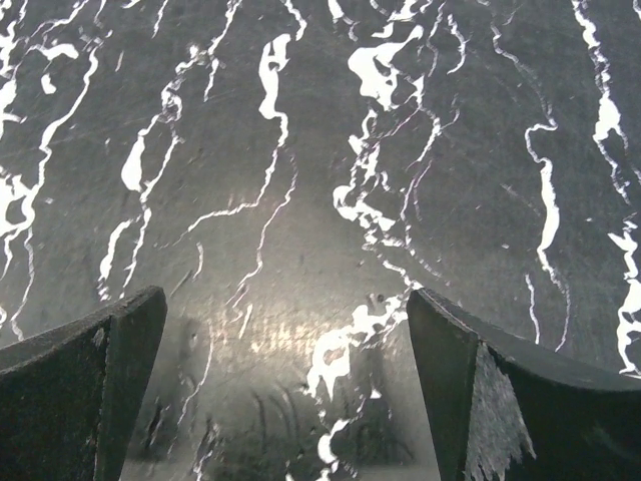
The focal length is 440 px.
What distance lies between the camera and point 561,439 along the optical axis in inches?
2.49

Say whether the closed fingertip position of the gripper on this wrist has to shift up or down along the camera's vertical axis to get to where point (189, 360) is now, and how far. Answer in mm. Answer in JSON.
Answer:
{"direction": "down", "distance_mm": 30}

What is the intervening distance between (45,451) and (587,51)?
0.302 metres

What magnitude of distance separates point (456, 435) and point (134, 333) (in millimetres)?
89

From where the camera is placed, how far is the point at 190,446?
6.47 inches

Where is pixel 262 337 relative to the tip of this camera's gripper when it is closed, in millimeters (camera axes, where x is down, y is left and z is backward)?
(21, 12, -32)

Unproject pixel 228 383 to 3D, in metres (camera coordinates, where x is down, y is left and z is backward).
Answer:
(0.057, 0.037, -0.173)

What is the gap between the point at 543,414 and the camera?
67 millimetres

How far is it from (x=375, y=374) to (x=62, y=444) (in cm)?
12.3

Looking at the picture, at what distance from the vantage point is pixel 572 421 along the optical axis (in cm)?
6.0

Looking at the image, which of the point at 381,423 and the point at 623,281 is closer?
the point at 381,423

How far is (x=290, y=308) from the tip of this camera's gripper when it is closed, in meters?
0.038

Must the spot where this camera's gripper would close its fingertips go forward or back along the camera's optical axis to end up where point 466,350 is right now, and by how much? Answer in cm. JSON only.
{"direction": "back", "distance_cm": 5.0}

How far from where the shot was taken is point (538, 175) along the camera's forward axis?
0.719 ft

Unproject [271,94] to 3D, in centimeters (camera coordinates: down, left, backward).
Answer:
(-7.4, 2.5, -22.0)

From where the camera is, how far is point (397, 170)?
0.212m

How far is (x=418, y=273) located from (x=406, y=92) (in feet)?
0.317

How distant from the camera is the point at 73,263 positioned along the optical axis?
182mm

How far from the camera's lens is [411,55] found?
0.774ft

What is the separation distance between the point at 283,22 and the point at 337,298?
0.502 feet

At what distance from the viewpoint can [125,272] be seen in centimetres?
18.3

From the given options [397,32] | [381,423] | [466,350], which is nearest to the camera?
[466,350]

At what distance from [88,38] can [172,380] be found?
179 mm

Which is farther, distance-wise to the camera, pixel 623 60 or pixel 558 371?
pixel 623 60

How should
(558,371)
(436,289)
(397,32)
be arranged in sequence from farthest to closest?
(397,32) → (436,289) → (558,371)

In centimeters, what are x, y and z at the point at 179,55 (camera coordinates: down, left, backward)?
(-9.6, 7.3, -22.2)

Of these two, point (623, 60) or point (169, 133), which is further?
point (623, 60)
